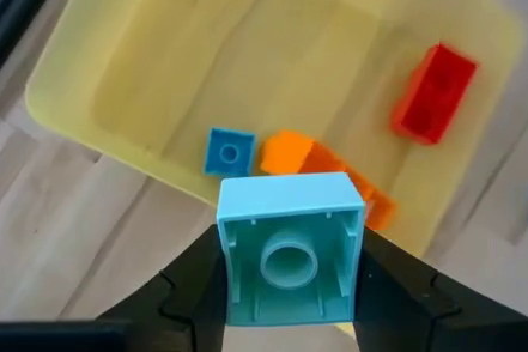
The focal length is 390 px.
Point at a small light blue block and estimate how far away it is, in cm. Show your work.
Location: (289, 216)
Edges: (289, 176), (296, 323)
Span in the image = √((296 - 289)² + (323 - 176)²) = 147 px
Actual span ≈ 3.7 cm
Depth = focal length × actual span / span in the image = 390 × 3.7 / 147 = 9.8 cm
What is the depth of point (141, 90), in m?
0.293
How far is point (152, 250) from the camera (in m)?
0.294
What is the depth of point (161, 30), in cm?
29.3
